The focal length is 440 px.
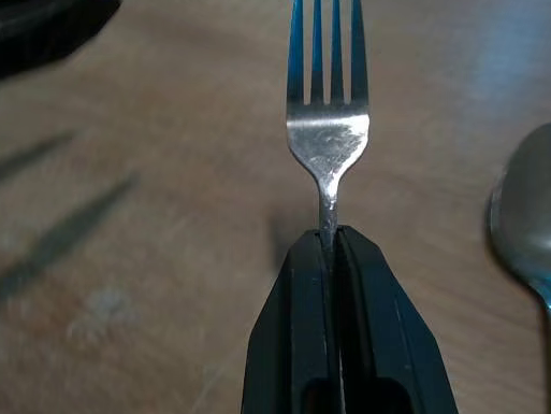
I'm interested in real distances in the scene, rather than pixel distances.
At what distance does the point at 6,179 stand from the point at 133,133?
0.057m

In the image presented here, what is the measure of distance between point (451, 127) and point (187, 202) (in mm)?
124

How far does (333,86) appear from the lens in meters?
0.120

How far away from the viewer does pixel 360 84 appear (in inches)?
4.62

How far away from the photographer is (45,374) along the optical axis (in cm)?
14.0

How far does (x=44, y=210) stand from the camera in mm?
181

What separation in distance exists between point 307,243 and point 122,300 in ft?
0.282

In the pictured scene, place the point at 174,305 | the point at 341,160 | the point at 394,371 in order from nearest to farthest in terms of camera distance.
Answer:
the point at 394,371, the point at 341,160, the point at 174,305

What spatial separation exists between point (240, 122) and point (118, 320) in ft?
0.357

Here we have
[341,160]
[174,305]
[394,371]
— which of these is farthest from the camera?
[174,305]

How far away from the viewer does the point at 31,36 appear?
0.109 metres

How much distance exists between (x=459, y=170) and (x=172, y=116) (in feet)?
0.451

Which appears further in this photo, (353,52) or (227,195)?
(227,195)

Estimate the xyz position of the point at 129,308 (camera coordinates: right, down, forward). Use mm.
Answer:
(-50, 34, 153)

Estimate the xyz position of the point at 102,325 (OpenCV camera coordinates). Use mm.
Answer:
(-58, 39, 150)

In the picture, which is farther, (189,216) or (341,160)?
(189,216)

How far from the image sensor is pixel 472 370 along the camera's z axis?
129 millimetres

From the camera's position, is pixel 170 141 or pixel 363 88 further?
pixel 170 141

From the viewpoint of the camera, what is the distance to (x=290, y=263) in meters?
0.088

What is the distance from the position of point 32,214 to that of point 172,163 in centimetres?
6.0

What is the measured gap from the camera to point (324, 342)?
0.071 meters

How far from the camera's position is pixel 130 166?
19.7 centimetres

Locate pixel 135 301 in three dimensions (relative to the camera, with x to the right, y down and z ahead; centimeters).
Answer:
(-4.8, 3.2, 15.4)
